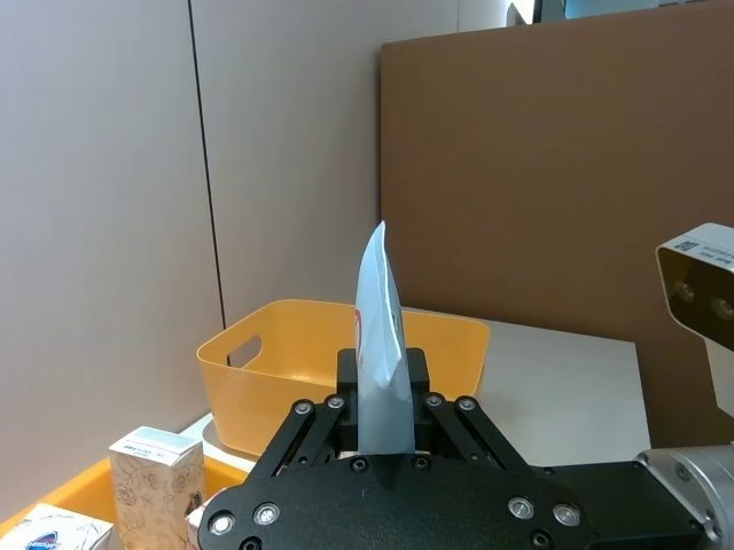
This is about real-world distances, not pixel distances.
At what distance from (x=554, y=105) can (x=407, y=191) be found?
11.76 inches

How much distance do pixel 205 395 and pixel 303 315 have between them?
0.17 metres

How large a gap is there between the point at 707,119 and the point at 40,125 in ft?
2.62

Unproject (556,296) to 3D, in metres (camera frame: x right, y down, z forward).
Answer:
(0.340, 0.034, 0.802)

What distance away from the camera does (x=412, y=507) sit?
11.0 cm

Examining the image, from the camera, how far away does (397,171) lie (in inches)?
35.05

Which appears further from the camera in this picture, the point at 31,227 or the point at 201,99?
the point at 201,99

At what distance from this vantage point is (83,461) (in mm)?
435

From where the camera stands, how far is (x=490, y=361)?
2.365 feet

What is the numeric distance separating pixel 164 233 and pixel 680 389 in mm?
817

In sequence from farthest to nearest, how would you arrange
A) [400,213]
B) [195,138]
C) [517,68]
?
[400,213] > [517,68] > [195,138]

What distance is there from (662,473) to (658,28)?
2.172 feet

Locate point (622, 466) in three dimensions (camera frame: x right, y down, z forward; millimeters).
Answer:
(128, 95, 223)

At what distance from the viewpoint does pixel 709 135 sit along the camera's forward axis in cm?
63.3

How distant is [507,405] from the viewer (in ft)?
1.99

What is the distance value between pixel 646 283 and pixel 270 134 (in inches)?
24.80

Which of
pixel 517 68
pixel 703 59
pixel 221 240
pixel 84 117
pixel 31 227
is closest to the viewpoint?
pixel 31 227

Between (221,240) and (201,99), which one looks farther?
(221,240)

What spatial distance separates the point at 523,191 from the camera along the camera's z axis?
78.1 centimetres

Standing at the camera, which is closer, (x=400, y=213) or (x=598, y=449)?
(x=598, y=449)

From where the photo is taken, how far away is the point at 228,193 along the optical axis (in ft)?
1.86

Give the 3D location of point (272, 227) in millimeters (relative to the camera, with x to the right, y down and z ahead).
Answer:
(-135, -72, 651)

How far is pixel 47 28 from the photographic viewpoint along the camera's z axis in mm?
362
